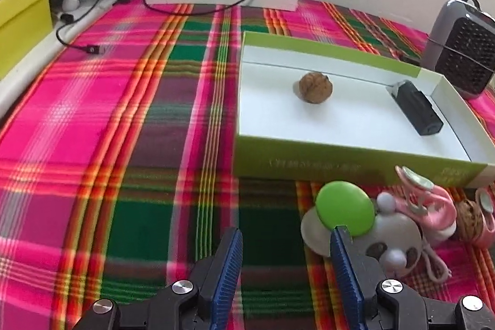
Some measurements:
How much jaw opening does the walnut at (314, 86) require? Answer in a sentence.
I'd estimate 2.8 cm.
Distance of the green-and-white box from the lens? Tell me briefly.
Maybe 22.0 cm.
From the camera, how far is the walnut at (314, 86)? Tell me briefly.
22.1 cm.
